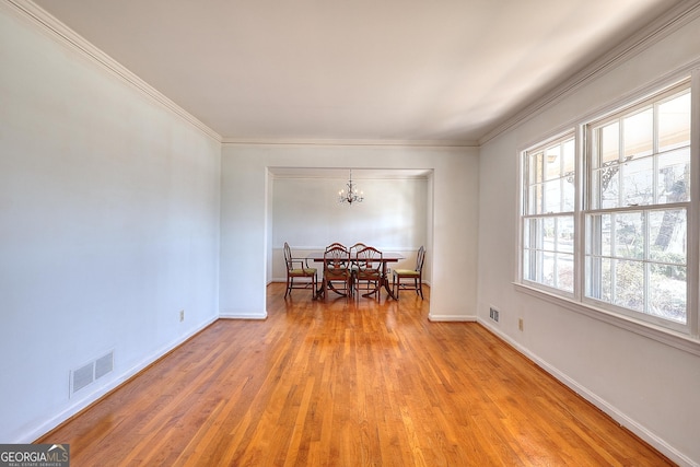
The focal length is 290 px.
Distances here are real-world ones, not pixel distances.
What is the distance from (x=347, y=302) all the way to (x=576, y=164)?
3761 mm

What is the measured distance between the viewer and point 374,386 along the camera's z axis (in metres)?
2.30

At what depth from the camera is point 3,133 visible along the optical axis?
1.51m

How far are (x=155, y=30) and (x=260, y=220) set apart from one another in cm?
242

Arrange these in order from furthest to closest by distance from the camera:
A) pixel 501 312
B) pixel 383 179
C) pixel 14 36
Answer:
pixel 383 179 → pixel 501 312 → pixel 14 36

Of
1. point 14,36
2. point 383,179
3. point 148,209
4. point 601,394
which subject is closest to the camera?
point 14,36

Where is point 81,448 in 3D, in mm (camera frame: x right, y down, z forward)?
(-1476, 1184, 1618)

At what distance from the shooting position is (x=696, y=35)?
1508 millimetres

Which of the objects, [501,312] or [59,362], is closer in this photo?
[59,362]

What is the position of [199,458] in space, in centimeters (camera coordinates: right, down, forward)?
(-80, 119, 156)

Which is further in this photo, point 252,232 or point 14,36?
point 252,232

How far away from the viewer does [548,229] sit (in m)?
2.77

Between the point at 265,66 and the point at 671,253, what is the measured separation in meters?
2.86

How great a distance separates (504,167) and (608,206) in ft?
4.52

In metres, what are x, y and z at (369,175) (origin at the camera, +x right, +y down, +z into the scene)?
(0.43, -1.29, 6.57)

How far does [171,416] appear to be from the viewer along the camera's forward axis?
1924 mm

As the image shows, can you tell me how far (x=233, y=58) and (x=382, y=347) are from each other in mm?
2899

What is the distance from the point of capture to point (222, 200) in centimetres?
400

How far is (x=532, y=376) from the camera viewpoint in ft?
8.21

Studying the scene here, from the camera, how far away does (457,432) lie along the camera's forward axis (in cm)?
179

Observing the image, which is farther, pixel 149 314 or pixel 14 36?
pixel 149 314

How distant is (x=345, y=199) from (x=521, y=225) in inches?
158

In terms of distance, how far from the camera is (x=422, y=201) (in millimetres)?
6945
